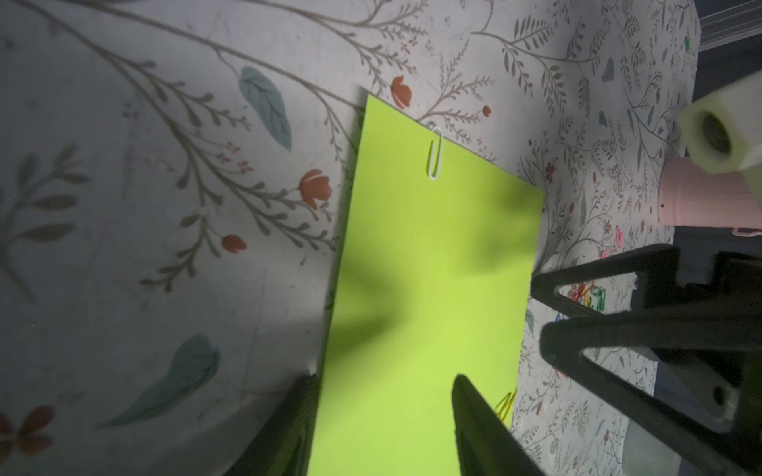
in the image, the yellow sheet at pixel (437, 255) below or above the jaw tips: Above.
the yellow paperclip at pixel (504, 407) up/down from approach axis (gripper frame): Down 8.6 centimetres.
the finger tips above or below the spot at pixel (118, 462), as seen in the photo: Above.
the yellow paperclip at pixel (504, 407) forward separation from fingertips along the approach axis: 4.8 centimetres.
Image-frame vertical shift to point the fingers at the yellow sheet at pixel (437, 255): Up.
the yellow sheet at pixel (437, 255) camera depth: 12.8 centimetres.
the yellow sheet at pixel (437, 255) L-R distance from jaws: Right 2.7 centimetres.
